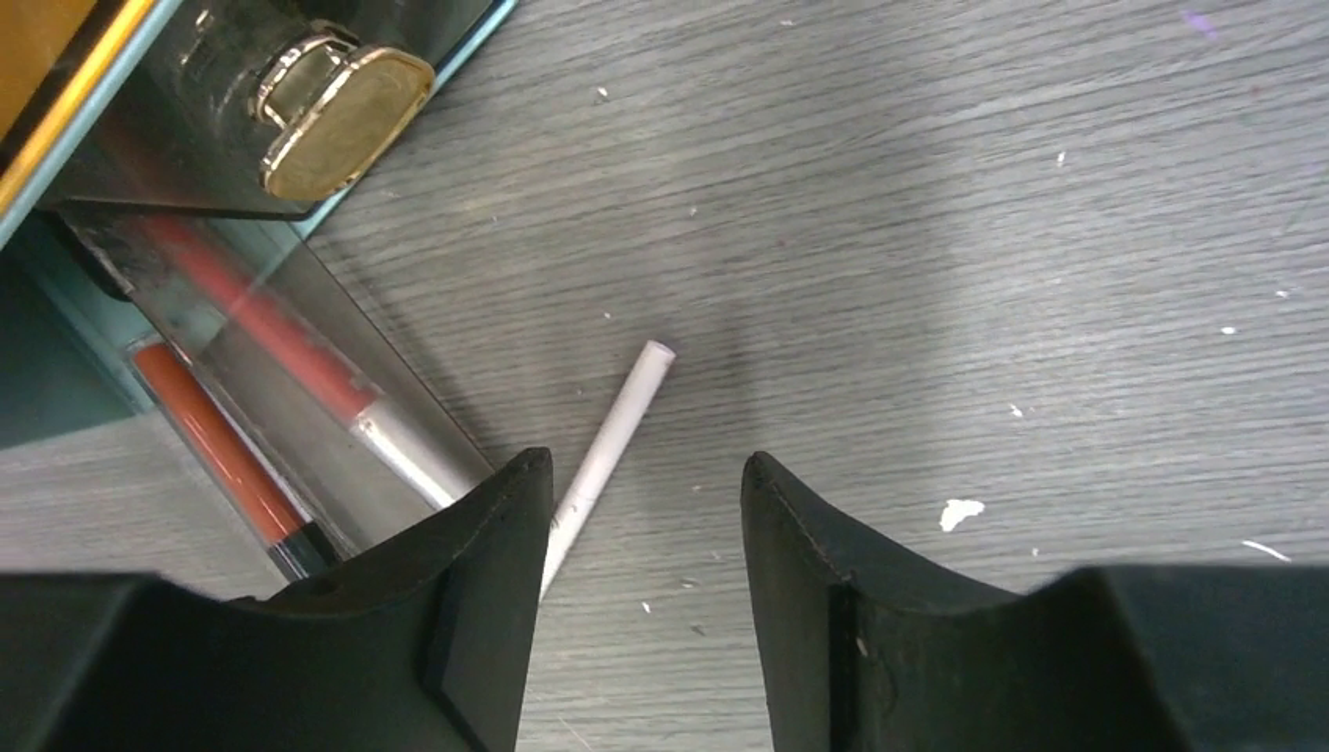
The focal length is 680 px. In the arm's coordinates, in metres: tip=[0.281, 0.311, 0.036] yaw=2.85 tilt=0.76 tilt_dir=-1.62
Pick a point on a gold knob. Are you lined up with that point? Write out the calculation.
Gold knob: at (344, 93)
Going straight down, the gripper lands at: (665, 442)
Error right in the image ~ -0.048 m
Error up in the image ~ 0.073 m
Image right, in the arm's axes = (cos(yaw), sin(yaw)) = (cos(2.85), sin(2.85)) = (-0.958, 0.287)
Image up, in the arm's axes = (-sin(yaw), cos(yaw)) = (-0.287, -0.958)
Move = error right * image right + error up * image up = -0.048 * (-0.958, 0.287) + 0.073 * (-0.287, -0.958) = (0.025, -0.084) m
Target = tip + move = (0.281, 0.311) + (0.025, -0.084) = (0.306, 0.227) m
Distance to move = sqrt(0.025**2 + (-0.084)**2) = 0.088 m
Lined up (within 0.02 m)? 0.088 >= 0.02, so no
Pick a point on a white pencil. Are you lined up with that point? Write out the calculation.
White pencil: at (657, 356)
Going straight down, the gripper lands at: (665, 442)
Error right in the image ~ -0.001 m
Error up in the image ~ 0.022 m
Image right, in the arm's axes = (cos(yaw), sin(yaw)) = (cos(2.85), sin(2.85)) = (-0.958, 0.287)
Image up, in the arm's axes = (-sin(yaw), cos(yaw)) = (-0.287, -0.958)
Move = error right * image right + error up * image up = -0.001 * (-0.958, 0.287) + 0.022 * (-0.287, -0.958) = (-0.005, -0.021) m
Target = tip + move = (0.281, 0.311) + (-0.005, -0.021) = (0.276, 0.290) m
Distance to move = sqrt((-0.005)**2 + (-0.021)**2) = 0.022 m
Lined up (within 0.02 m)? 0.022 >= 0.02, so no
